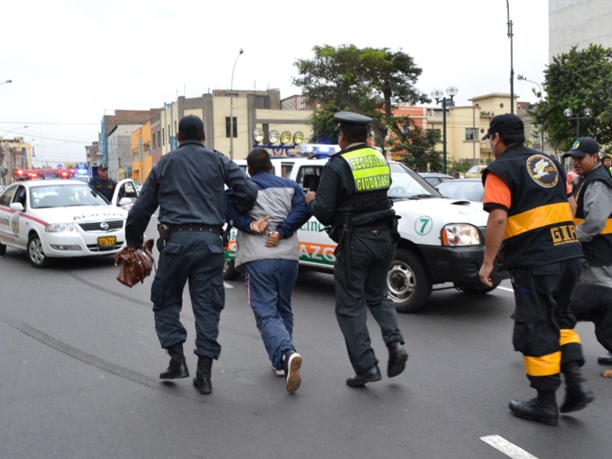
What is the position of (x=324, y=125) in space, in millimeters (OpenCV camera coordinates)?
(1116, -6415, 41588)

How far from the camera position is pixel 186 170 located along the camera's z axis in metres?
4.82

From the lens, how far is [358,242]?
15.7 feet

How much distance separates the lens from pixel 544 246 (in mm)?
4136

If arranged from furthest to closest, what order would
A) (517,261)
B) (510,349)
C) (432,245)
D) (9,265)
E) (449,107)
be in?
(449,107)
(9,265)
(432,245)
(510,349)
(517,261)

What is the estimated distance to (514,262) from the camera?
421 centimetres

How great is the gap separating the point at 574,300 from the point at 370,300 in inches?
61.0

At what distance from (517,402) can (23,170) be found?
42.4 metres

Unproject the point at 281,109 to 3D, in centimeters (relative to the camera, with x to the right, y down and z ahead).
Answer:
(-242, -1168, 6593)

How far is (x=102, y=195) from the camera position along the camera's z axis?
13.9m

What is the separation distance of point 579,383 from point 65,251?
9.54m

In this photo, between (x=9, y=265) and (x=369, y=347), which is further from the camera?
(x=9, y=265)

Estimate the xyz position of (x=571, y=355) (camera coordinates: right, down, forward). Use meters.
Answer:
(1.65, 0.79, 4.25)

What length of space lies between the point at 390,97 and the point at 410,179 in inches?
1218

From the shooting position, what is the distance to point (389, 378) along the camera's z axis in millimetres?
5133

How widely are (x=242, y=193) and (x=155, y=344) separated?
2131 mm

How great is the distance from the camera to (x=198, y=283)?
15.8 ft

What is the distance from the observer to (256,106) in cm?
6274

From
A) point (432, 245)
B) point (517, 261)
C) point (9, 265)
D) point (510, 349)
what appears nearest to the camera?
point (517, 261)

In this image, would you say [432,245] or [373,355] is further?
[432,245]

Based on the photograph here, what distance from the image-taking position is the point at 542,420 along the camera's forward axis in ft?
13.8

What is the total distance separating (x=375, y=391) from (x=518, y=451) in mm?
1302

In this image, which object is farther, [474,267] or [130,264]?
[474,267]
